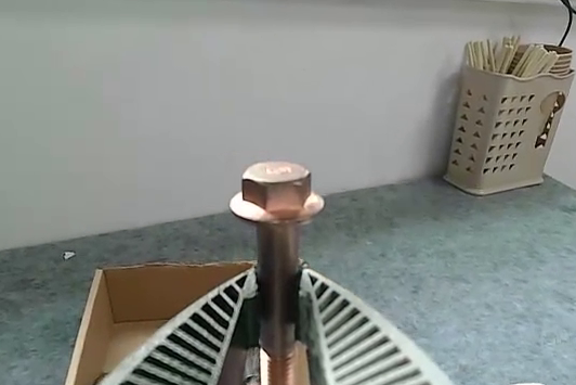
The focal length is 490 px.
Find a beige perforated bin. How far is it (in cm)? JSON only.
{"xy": [508, 115], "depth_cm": 62.2}
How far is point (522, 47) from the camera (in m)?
0.637
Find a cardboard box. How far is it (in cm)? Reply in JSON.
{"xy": [133, 299], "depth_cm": 37.2}
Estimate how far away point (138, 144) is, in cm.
48.2
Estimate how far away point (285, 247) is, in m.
0.116
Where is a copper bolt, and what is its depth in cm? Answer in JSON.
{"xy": [277, 199], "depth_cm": 11.1}
